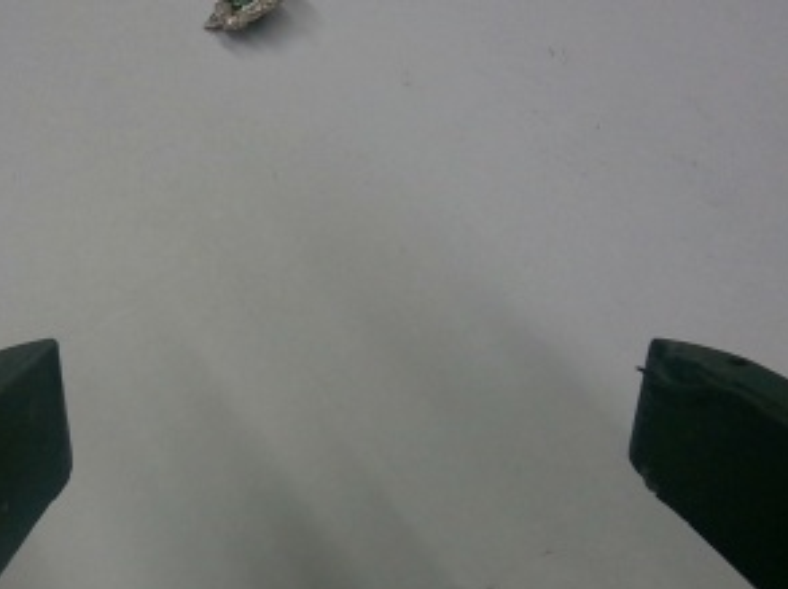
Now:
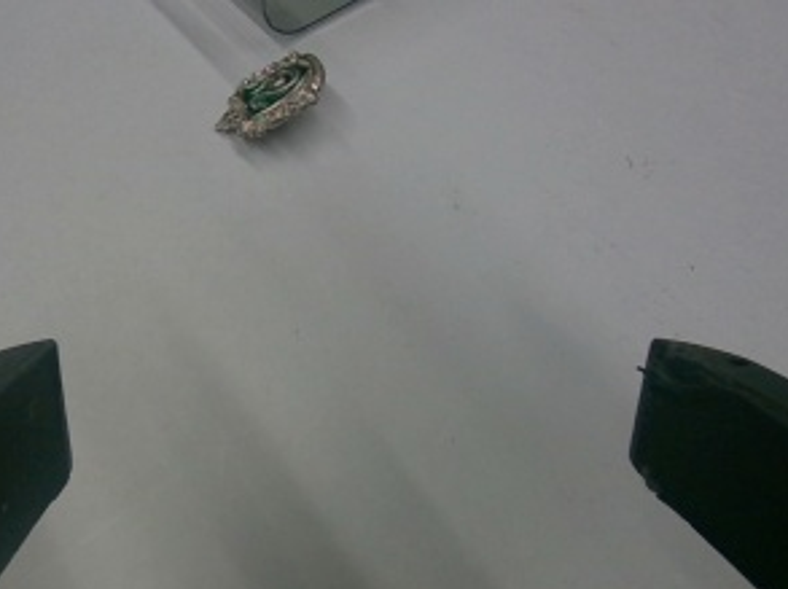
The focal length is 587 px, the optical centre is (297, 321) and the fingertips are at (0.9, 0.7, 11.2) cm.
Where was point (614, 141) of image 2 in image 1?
[539, 34]
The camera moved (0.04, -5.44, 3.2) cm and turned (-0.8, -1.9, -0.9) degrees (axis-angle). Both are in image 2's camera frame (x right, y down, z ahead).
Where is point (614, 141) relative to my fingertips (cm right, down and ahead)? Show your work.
Same point in image 1: (539, 34)
Lens distortion: small
With the camera's turn undone = (539, 34) rotated by (0.8, 1.9, 0.9) degrees = (569, 24)
Parallax in y = 24 - 141 = -117 px
Pixels from centre = 24 - 321 = -297 px
Depth = (focal length * move down - pixels from centre * move ahead) / parallax = (587 * (-5.44) - (-297) * 3.2) / (-117) = (-3193.28 - (-950.4)) / (-117) = -2242.88 / (-117) = 19.2 cm
Right of the camera = (x - centre x) * depth / focal length = (614 - 297) * 19.2 / 587 = 10.4 cm
Down from the camera = (y - centre y) * depth / focal length = (141 - 321) * 19.2 / 587 = -5.9 cm
From the fingertips = (right, down, depth) - fingertips = (10.4, -5.9, 19.2) - (0.9, 0.7, 11.2) = (9.5, -6.6, 8.0) cm
Between the fingers? no
